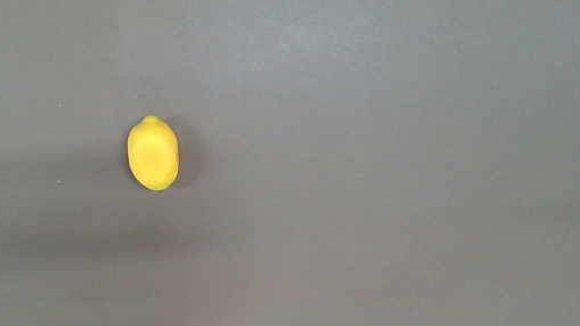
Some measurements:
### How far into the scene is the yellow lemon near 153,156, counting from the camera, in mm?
Roughly 512 mm

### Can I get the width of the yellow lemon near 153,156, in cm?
Roughly 5.9 cm

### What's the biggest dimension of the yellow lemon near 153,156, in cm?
Roughly 8.7 cm

